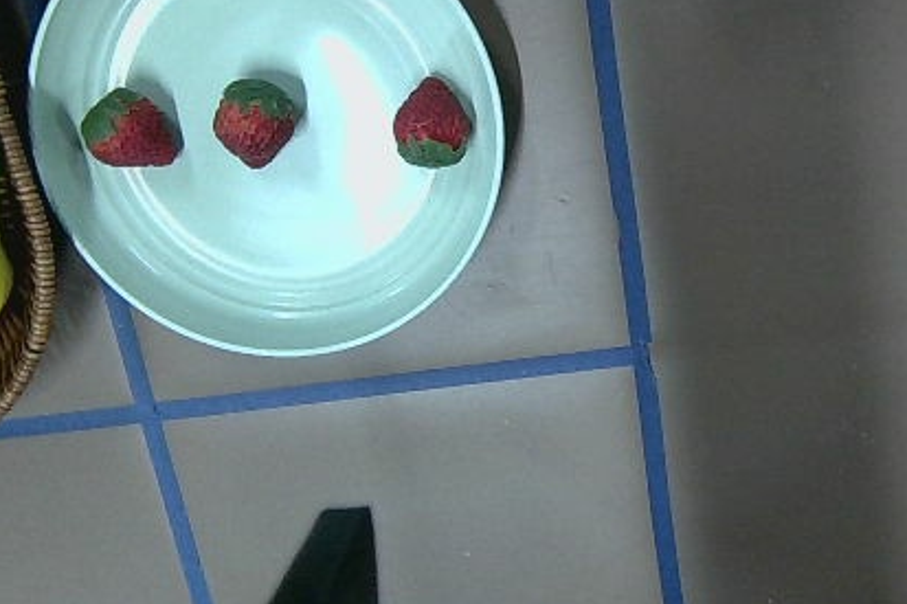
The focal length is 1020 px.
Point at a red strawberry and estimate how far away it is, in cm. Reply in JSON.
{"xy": [124, 126], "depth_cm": 41.0}
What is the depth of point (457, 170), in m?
0.438
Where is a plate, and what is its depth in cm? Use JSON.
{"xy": [304, 255], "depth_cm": 45.4}
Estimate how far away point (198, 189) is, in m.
0.446
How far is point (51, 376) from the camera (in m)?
0.474
